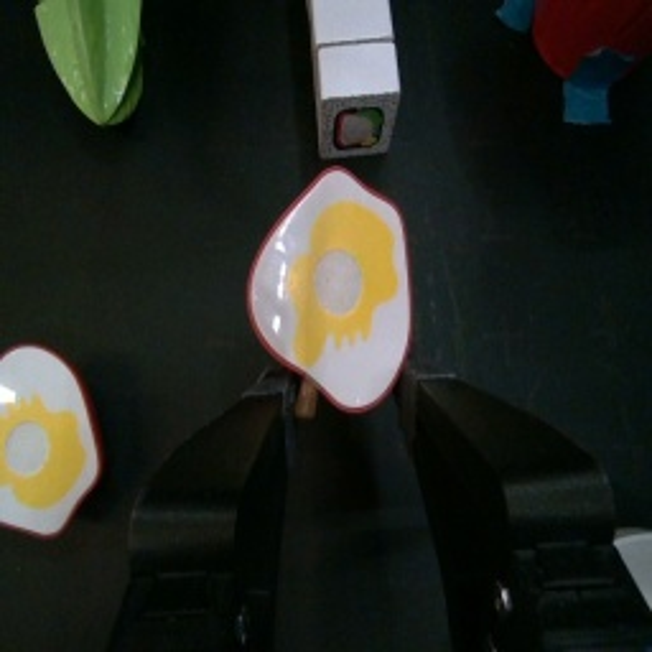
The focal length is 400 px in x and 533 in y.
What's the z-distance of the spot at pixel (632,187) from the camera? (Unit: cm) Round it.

Estimated at 21 cm.

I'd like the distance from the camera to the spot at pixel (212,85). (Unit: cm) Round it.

Somewhere near 22 cm.

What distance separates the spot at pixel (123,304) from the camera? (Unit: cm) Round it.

I'd say 19 cm.

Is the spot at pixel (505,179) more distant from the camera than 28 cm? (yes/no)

no

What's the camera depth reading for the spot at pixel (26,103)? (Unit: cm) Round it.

Somewhere near 21 cm.

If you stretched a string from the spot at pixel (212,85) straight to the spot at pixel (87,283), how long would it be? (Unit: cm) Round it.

Approximately 10 cm.

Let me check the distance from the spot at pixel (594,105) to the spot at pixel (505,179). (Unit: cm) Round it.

Roughly 6 cm in a straight line.

